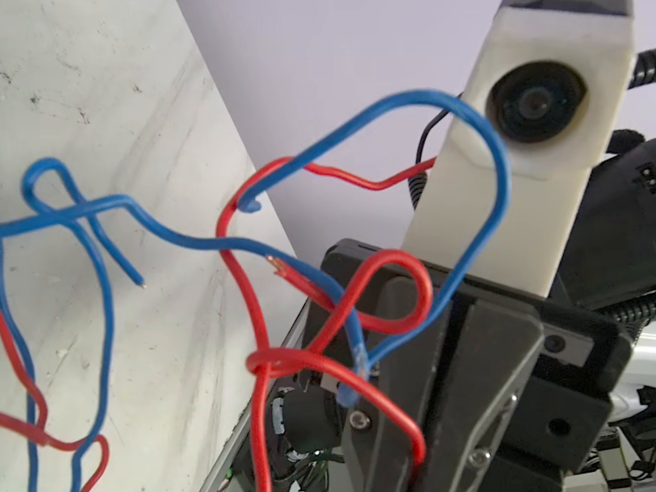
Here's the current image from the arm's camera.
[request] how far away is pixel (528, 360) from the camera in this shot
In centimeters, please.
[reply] About 13.2 cm
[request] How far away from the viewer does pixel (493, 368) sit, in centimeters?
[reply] About 12.7 cm
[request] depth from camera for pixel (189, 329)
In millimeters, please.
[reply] About 374 mm
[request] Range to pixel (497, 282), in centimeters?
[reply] About 15.7 cm
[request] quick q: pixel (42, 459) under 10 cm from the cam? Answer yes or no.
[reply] No
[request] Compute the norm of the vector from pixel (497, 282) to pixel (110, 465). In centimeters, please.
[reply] About 24.5 cm
